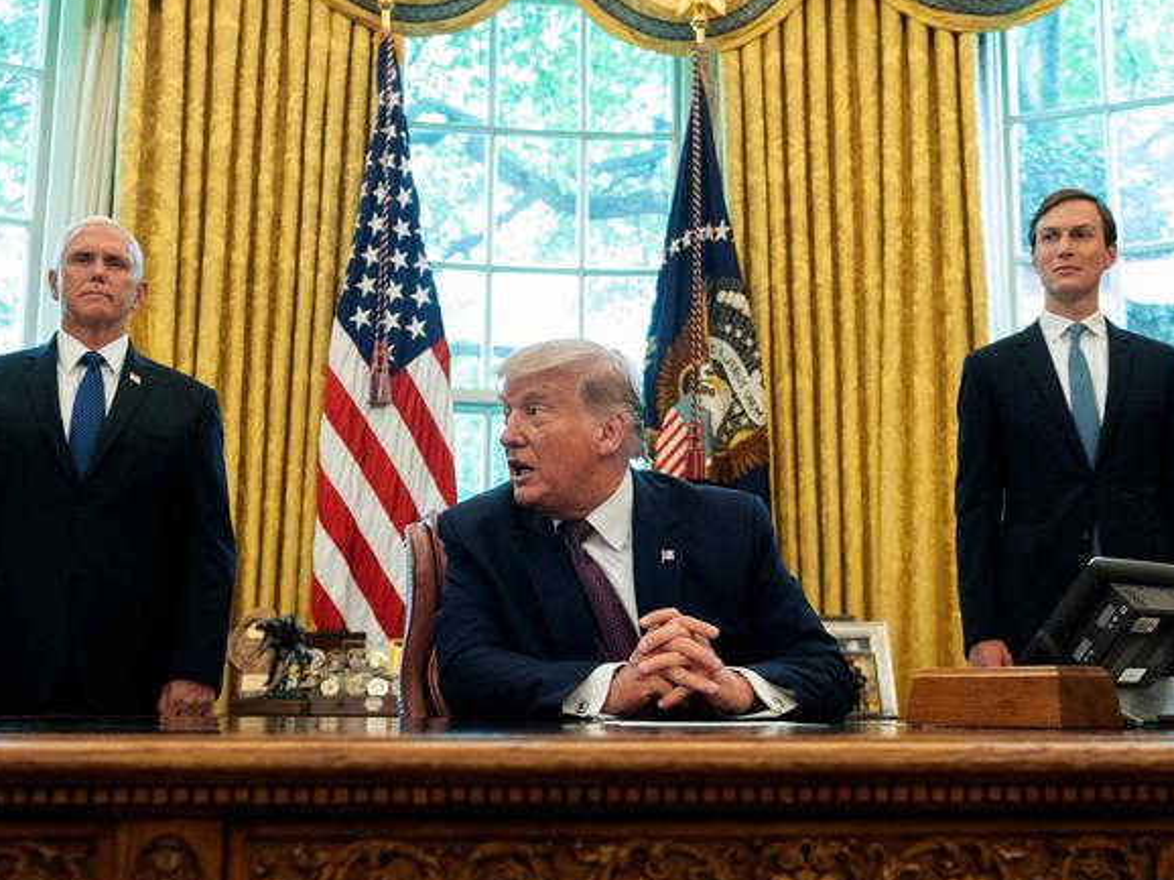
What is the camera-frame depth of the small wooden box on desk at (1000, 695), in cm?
155.7
